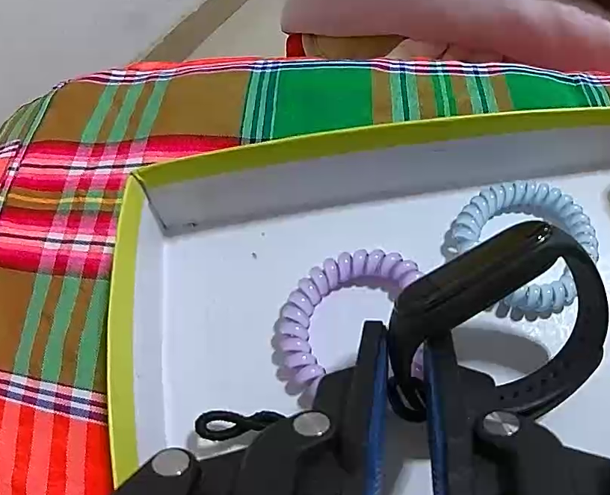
Q: Please report the distance between the lens and the point at (599, 306). Don't use digits.
A: Four inches
Q: Need the farther of the point at (374, 415) and the point at (199, 165) from the camera.
A: The point at (199, 165)
Q: please estimate depth for the point at (332, 346)
Don't use digits.
A: Six inches
Q: From this vantage point, how far off is the point at (564, 222)? Don't use digits.
A: Six inches
Q: Compare the depth of the point at (590, 296) and the point at (270, 248); which is closer to the camera?
A: The point at (590, 296)
